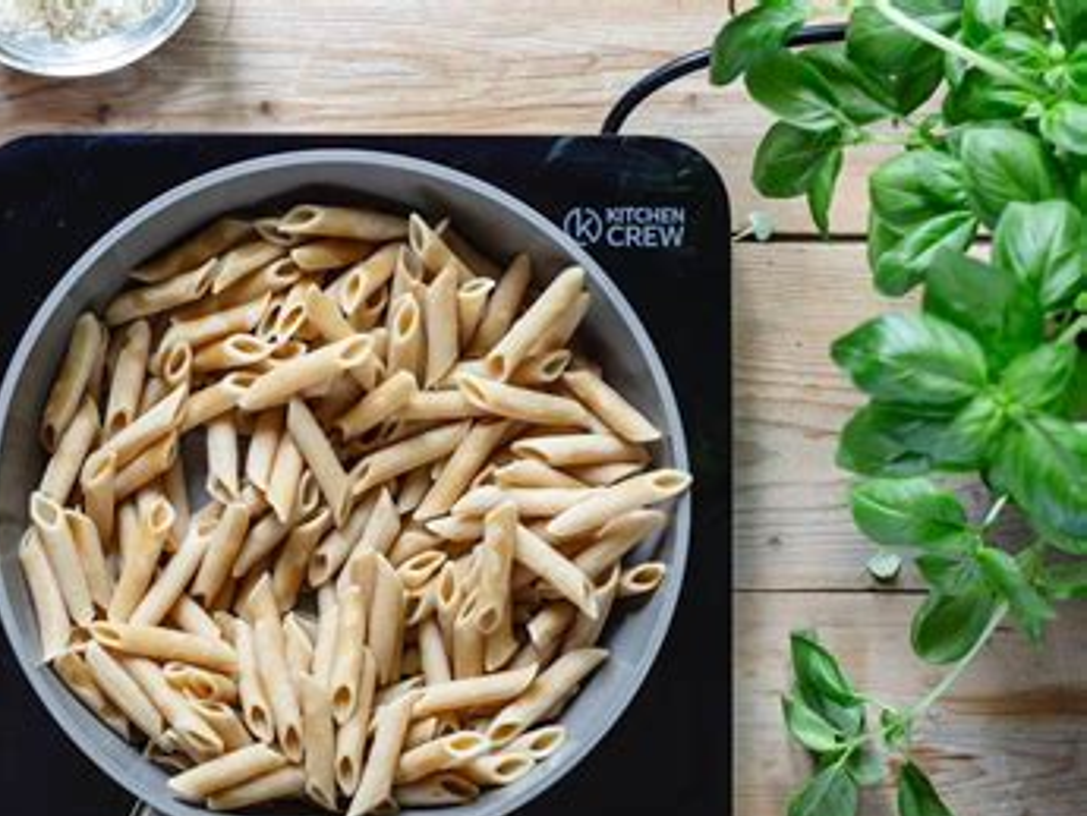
- closer to camera (the green basil leaf at (915, 363) vs the cooked pasta in pan at (341, 515)): green basil leaf
- est. length of the pasta piece at (275, 669) (centimeters): 6.3
- camera range to the pasta piece at (275, 669) (centimeters): 116.8
